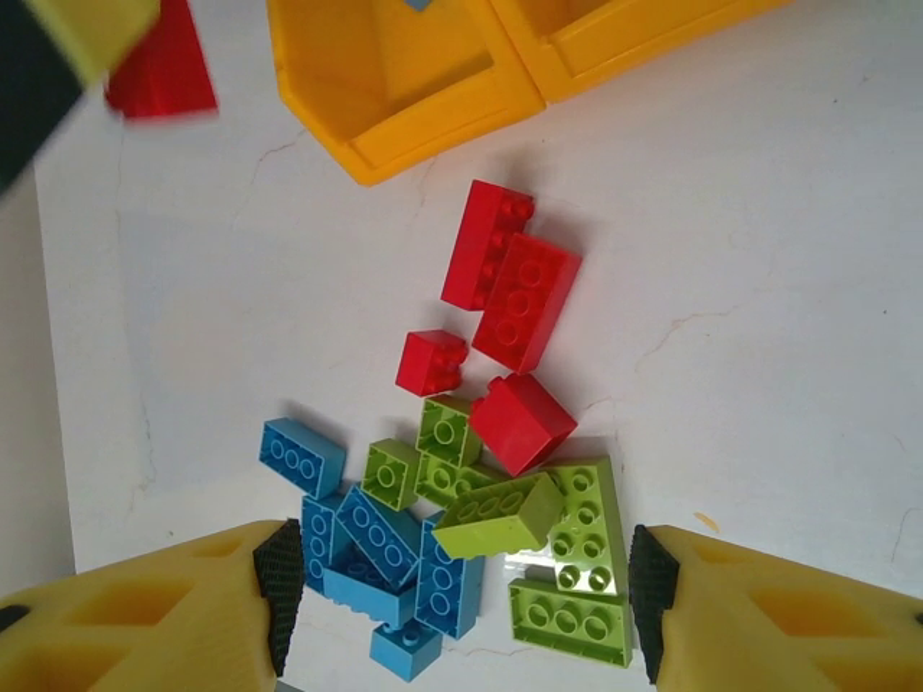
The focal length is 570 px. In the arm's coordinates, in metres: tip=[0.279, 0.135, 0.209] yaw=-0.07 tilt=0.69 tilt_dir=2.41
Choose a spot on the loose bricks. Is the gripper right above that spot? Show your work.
Loose bricks: pixel (498, 515)
Where the gripper would land: (703, 397)
Gap right in the picture ≈ -0.083 m
Gap up in the picture ≈ -0.060 m
Picture right, in the arm's axes = (cos(yaw), sin(yaw)) = (cos(-0.07), sin(-0.07)) = (0.998, -0.070)
Picture up, in the arm's axes = (-sin(yaw), cos(yaw)) = (0.070, 0.998)
Move = gap right · picture right + gap up · picture up = -0.083 · (0.998, -0.070) + (-0.060) · (0.070, 0.998) = (-0.087, -0.054) m
Target = tip + move = (0.279, 0.135) + (-0.087, -0.054) = (0.192, 0.081) m
Distance to move = √((-0.087)² + (-0.054)²) = 0.102 m
Lined up (within 0.02 m)? 0.102 ≥ 0.02, so no
